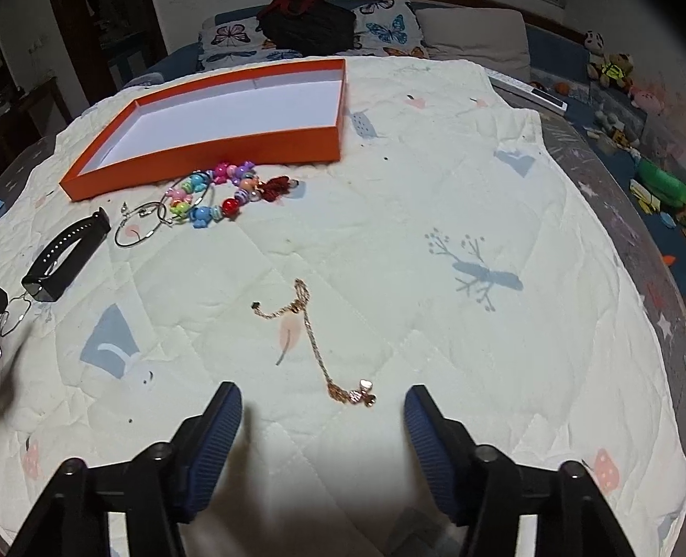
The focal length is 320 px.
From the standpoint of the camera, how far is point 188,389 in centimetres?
13.1

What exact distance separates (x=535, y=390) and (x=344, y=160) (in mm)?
196

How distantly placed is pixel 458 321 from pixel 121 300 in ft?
0.634

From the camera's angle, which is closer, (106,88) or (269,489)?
(269,489)

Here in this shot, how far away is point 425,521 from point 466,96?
0.402m

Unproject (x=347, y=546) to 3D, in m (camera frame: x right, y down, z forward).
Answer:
(0.004, 0.102, 0.092)

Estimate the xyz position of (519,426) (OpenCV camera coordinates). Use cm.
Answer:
(8.0, 6.4, 11.7)

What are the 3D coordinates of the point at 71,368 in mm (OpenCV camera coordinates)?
(-160, 50, 134)

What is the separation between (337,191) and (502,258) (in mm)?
112

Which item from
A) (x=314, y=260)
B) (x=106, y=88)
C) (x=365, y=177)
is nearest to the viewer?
(x=314, y=260)

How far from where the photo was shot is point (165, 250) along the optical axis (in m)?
0.186

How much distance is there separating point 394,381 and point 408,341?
0.067 feet

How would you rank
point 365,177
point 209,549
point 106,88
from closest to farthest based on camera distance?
point 209,549, point 365,177, point 106,88

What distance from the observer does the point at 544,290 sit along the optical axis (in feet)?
0.518

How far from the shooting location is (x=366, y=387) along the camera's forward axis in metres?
0.132

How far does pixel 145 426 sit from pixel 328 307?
0.108m

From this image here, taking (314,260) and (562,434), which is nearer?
(562,434)

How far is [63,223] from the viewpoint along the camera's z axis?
228mm

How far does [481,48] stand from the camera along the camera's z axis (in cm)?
121.3

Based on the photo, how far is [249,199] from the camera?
206 millimetres

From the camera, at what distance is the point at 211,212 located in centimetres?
19.5

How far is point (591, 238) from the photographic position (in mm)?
184

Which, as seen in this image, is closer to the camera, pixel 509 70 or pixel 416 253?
pixel 416 253
